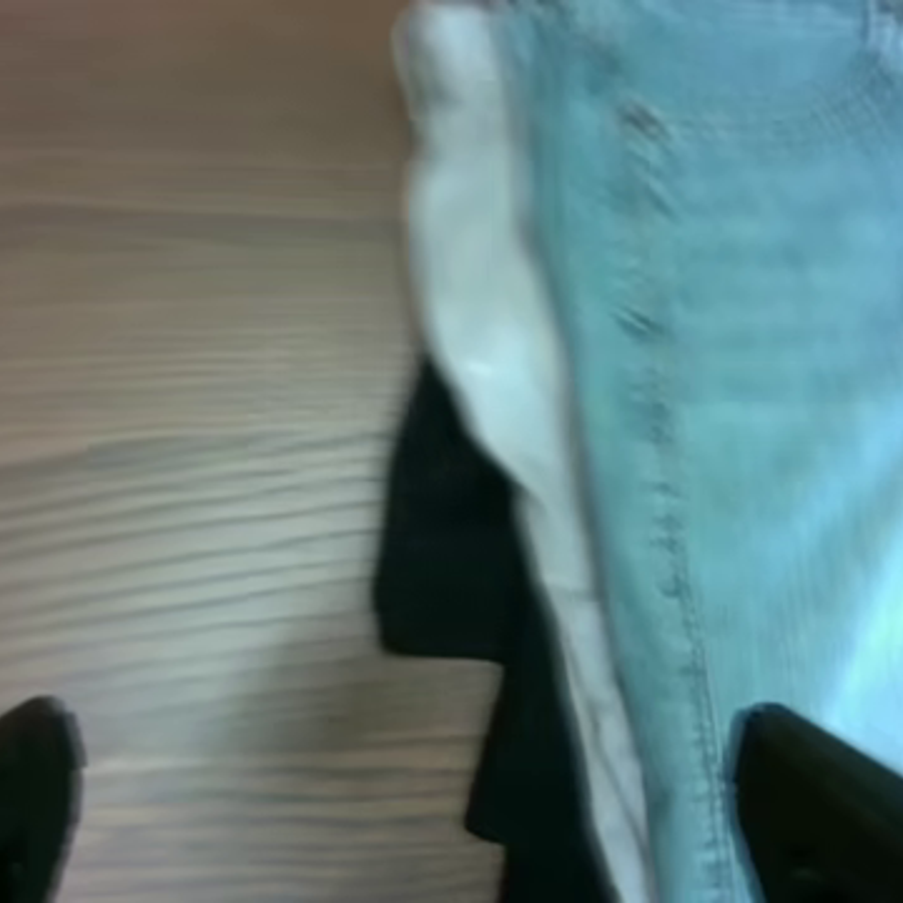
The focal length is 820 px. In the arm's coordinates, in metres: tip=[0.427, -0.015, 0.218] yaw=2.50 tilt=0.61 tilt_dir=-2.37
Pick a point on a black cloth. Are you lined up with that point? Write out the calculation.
Black cloth: pixel (455, 593)
Where the gripper would land if it went straight down: (338, 640)
Offset right in the image ≈ 0.043 m
Offset up in the image ≈ 0.019 m
Image right, in the arm's axes = (cos(yaw), sin(yaw)) = (cos(2.50), sin(2.50)) = (-0.801, 0.598)
Image up, in the arm's axes = (-sin(yaw), cos(yaw)) = (-0.598, -0.801)
Move = offset right × image right + offset up × image up = 0.043 × (-0.801, 0.598) + 0.019 × (-0.598, -0.801) = (-0.046, 0.010) m
Goal = tip + move = (0.427, -0.015) + (-0.046, 0.010) = (0.381, -0.005) m
Length of the move = √((-0.046)² + 0.010²) = 0.047 m
Lined up (within 0.02 m)? 0.047 ≥ 0.02, so no
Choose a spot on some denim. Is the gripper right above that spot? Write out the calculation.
Denim: pixel (896, 410)
Where the gripper would land if it went straight down: (338, 640)
Offset right in the image ≈ 0.179 m
Offset up in the image ≈ 0.078 m
Image right, in the arm's axes = (cos(yaw), sin(yaw)) = (cos(2.50), sin(2.50)) = (-0.801, 0.598)
Image up, in the arm's axes = (-sin(yaw), cos(yaw)) = (-0.598, -0.801)
Move = offset right × image right + offset up × image up = 0.179 × (-0.801, 0.598) + 0.078 × (-0.598, -0.801) = (-0.190, 0.045) m
Goal = tip + move = (0.427, -0.015) + (-0.190, 0.045) = (0.237, 0.030) m
Length of the move = √((-0.190)² + 0.045²) = 0.195 m
Lined up (within 0.02 m)? 0.195 ≥ 0.02, so no
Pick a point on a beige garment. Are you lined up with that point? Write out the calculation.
Beige garment: pixel (477, 279)
Where the gripper would land if it went straight down: (338, 640)
Offset right in the image ≈ 0.047 m
Offset up in the image ≈ 0.134 m
Image right, in the arm's axes = (cos(yaw), sin(yaw)) = (cos(2.50), sin(2.50)) = (-0.801, 0.598)
Image up, in the arm's axes = (-sin(yaw), cos(yaw)) = (-0.598, -0.801)
Move = offset right × image right + offset up × image up = 0.047 × (-0.801, 0.598) + 0.134 × (-0.598, -0.801) = (-0.118, -0.079) m
Goal = tip + move = (0.427, -0.015) + (-0.118, -0.079) = (0.309, -0.094) m
Length of the move = √((-0.118)² + (-0.079)²) = 0.142 m
Lined up (within 0.02 m)? 0.142 ≥ 0.02, so no
